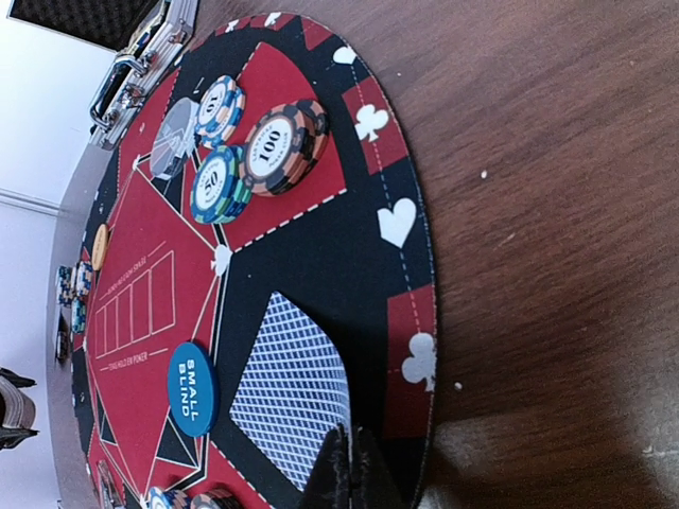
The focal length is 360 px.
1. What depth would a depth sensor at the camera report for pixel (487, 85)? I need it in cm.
The photo places pixel (487, 85) at a depth of 10.1 cm.
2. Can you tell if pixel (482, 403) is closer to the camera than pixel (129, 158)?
Yes
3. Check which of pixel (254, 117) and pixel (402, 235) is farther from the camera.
Comparing pixel (254, 117) with pixel (402, 235), the object at greater depth is pixel (254, 117).
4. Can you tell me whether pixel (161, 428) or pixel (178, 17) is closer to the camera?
Comparing pixel (161, 428) and pixel (178, 17), the smaller distance from the camera belongs to pixel (161, 428).
